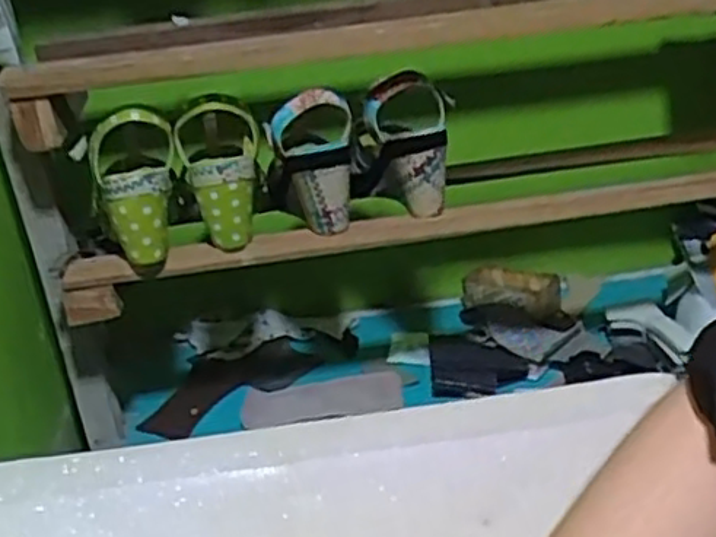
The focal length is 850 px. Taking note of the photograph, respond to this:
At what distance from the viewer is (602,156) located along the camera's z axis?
40.59 inches

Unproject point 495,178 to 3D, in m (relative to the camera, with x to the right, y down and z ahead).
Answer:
(0.163, -0.106, 1.012)

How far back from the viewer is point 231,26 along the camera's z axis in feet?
2.790

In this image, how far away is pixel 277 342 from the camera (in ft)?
3.710

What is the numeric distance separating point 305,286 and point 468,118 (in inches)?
12.27

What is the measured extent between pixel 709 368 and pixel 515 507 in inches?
13.21

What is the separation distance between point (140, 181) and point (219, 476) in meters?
0.264

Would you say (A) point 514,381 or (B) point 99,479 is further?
(A) point 514,381

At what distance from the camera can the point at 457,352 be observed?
1.043 m

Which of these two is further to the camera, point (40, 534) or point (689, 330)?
point (689, 330)

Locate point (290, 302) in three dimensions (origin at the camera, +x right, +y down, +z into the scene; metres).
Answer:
(-0.092, 0.047, 1.167)

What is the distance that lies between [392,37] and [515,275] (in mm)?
444

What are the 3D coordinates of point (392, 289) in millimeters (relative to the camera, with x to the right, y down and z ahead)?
(50, 30, 1208)

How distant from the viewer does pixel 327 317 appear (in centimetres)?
119.6

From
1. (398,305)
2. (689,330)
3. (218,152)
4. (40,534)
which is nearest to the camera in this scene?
(40,534)

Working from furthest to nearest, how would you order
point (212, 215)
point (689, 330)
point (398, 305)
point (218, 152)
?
point (398, 305), point (689, 330), point (218, 152), point (212, 215)

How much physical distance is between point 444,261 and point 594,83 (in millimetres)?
315

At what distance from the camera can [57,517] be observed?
25.46 inches

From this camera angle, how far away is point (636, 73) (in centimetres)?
114.0

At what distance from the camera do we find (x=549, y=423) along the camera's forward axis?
71.2 cm

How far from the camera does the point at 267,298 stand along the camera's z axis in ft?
3.773

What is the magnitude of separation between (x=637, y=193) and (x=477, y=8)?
254 millimetres

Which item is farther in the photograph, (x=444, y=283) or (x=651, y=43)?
(x=444, y=283)
